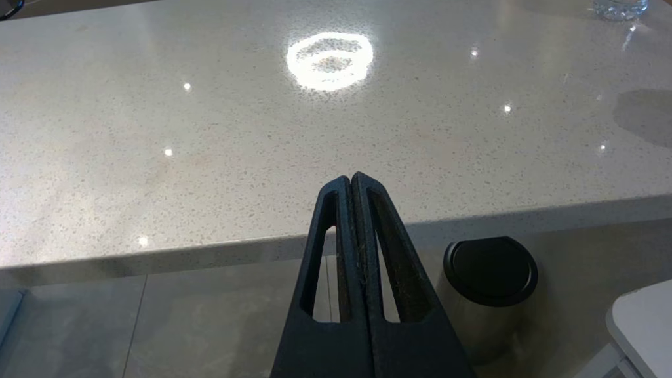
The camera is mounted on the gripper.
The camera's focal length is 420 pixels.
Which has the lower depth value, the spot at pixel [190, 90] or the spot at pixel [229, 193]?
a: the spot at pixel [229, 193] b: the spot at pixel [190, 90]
a
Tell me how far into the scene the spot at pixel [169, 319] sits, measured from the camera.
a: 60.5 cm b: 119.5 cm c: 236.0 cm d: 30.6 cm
b
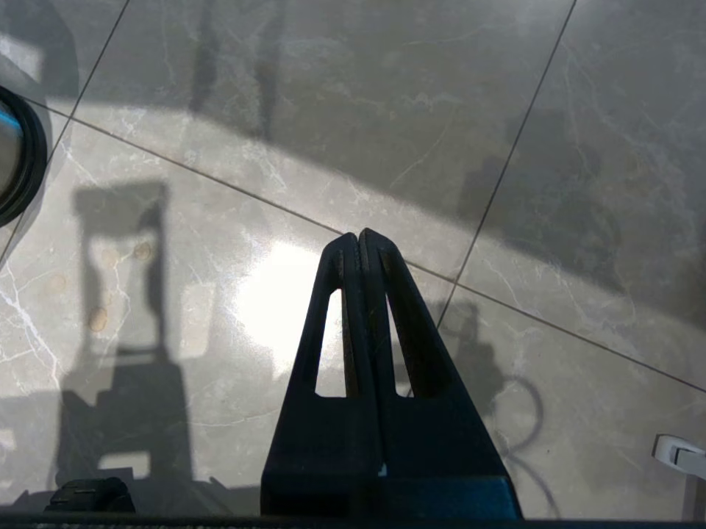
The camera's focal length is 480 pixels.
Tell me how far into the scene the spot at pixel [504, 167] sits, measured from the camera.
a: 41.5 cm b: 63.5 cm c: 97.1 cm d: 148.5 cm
b
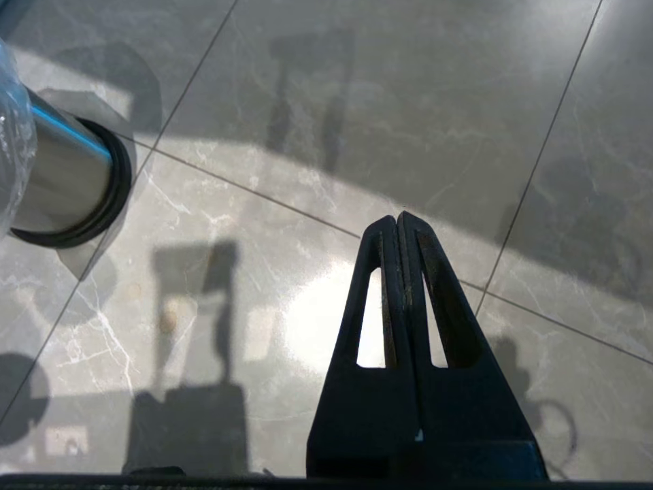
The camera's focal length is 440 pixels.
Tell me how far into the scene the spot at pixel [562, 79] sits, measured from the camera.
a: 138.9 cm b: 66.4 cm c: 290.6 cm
b
